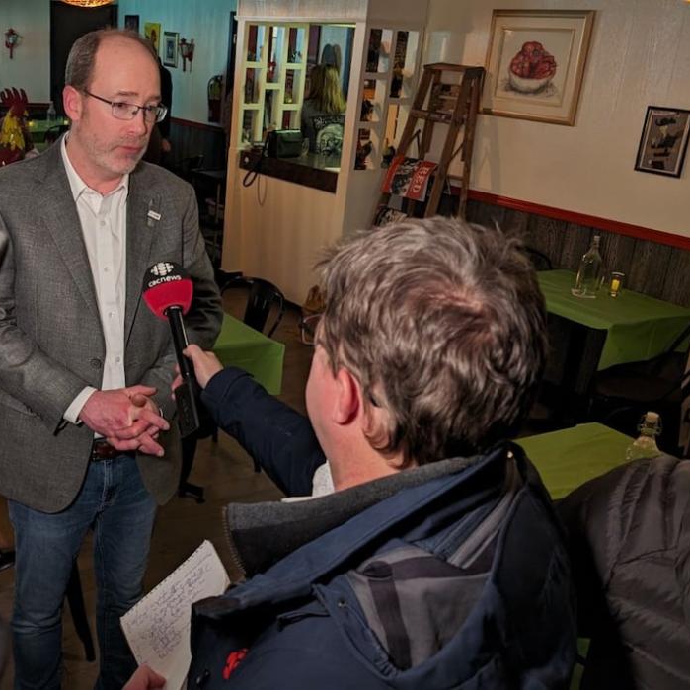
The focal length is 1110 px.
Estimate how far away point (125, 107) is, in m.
1.794
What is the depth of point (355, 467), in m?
1.138
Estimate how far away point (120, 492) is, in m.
1.980
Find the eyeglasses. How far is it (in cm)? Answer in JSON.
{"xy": [133, 110], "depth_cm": 179.7}
